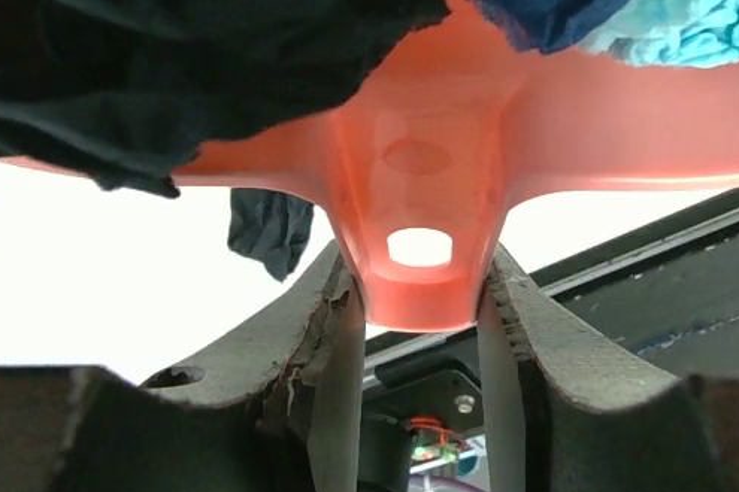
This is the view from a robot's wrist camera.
[request] What left-right shift would put the TCP in line with the dustpan in meters?
[reply] 0.010 m to the right
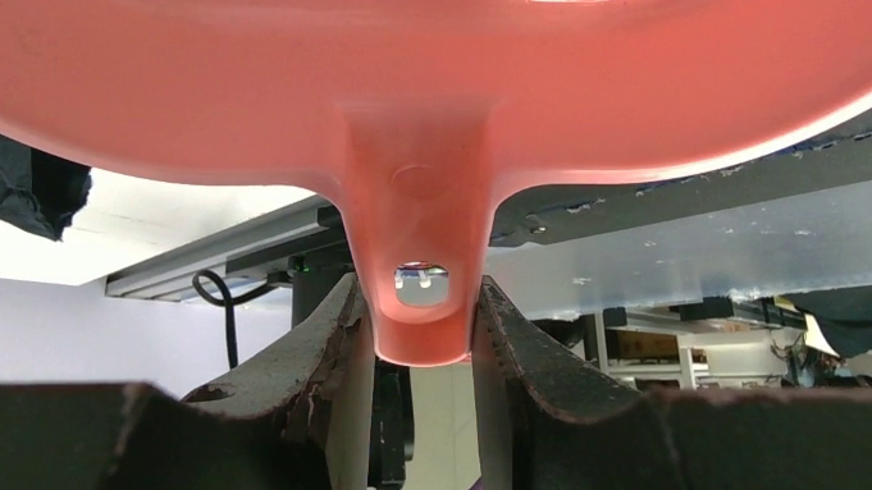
[request] What left-right shift would put the TCP in line with the pink dustpan in meters?
[reply] 0.002 m to the left
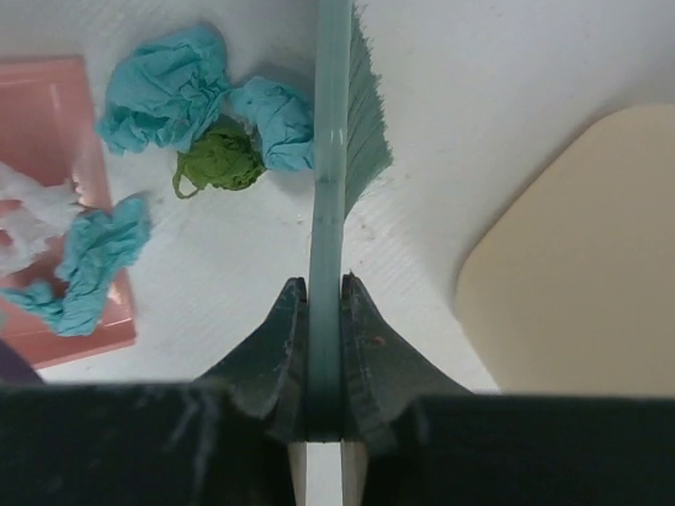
[request] What left-right shift would put the TCP in line with the pink dustpan in meters?
[reply] 0.139 m to the left
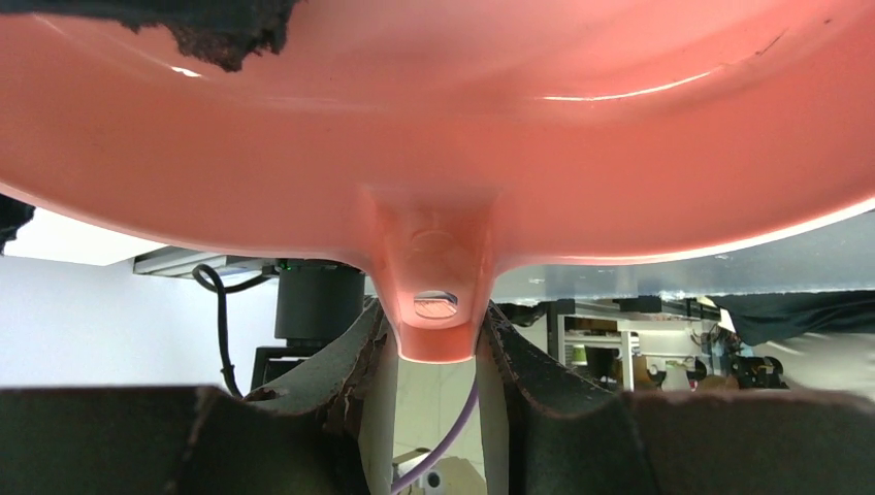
[request] What left-right shift would put the TCP in line with the pink dustpan in meters?
[reply] 0.006 m to the right
